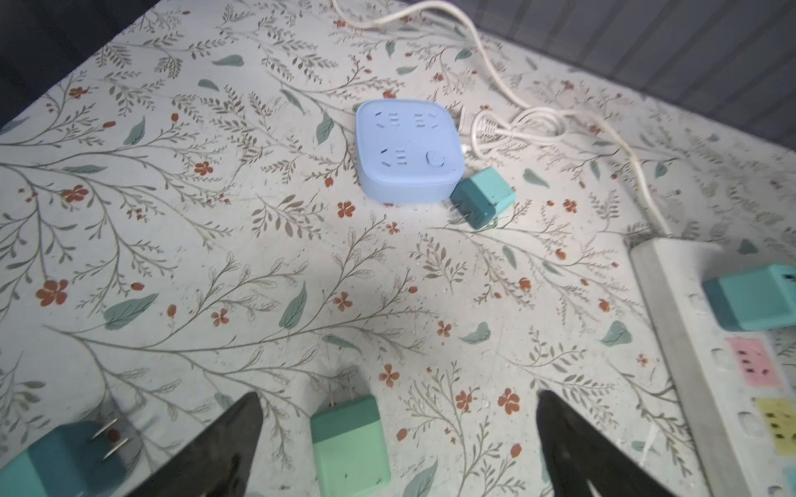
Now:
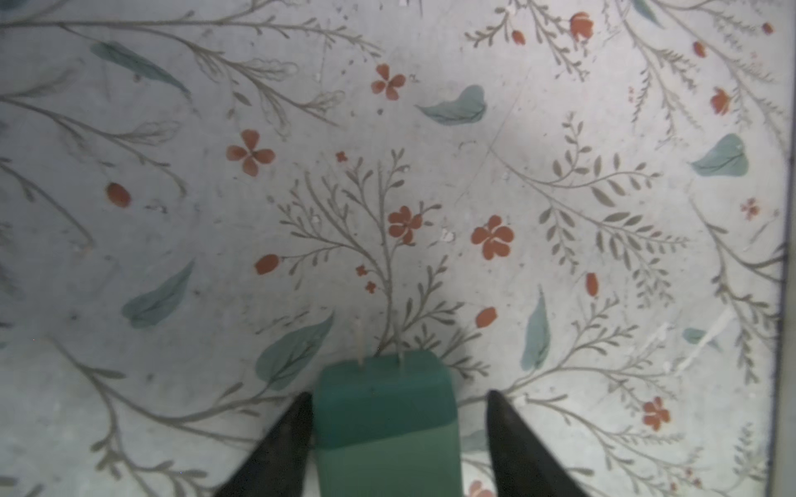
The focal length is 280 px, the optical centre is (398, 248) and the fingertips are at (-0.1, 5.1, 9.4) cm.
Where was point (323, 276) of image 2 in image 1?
[429, 437]
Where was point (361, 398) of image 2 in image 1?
out of view
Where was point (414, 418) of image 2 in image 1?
out of view
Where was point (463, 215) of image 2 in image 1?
[491, 391]
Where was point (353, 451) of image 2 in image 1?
out of view
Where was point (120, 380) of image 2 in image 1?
out of view
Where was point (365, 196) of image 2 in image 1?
[442, 388]
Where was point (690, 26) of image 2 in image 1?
[576, 272]
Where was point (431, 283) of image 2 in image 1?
[483, 433]
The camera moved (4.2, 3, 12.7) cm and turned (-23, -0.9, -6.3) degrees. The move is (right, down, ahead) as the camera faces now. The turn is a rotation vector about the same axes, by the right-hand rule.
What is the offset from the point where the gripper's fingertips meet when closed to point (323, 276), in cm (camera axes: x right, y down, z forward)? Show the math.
Same point in image 1: (429, 437)
Lens distortion: small
Without the rotation = (429, 437) rotated by (23, 0.9, 6.3) degrees = (416, 305)
Parallax in x = 416 - 323 = 93 px
Pixels from centre = 416 - 398 = 18 px
Depth = (focal length · move right - pixels from centre · move ahead) / parallax = (280 · 4.2 - 18 · 12.7) / 93 = (1176 - 228.6) / 93 = 947.4 / 93 = 10.2 cm
Right of the camera = (x - centre x) · depth / focal length = (323 - 398) · 10.2 / 280 = -2.7 cm
Down from the camera = (y - centre y) · depth / focal length = (276 - 248) · 10.2 / 280 = 1.0 cm
From the fingertips = (right, down, depth) - fingertips = (-2.7, 1.0, 10.2) - (-0.1, 5.1, 9.4) = (-2.6, -4.1, 0.8) cm
Would closing now pinch that exact spot? no
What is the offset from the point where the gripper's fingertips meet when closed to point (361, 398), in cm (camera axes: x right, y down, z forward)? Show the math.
Same point in image 1: out of view, so can't triangulate
Depth by eye ≈ 7.9 cm
Right of the camera ≈ -1.1 cm
Down from the camera ≈ 4.0 cm
From the fingertips = (right, down, depth) - fingertips = (-1.1, 4.0, 7.9) - (-0.1, 5.1, 9.4) = (-1.0, -1.1, -1.5) cm
Would closing now pinch that exact spot? maybe
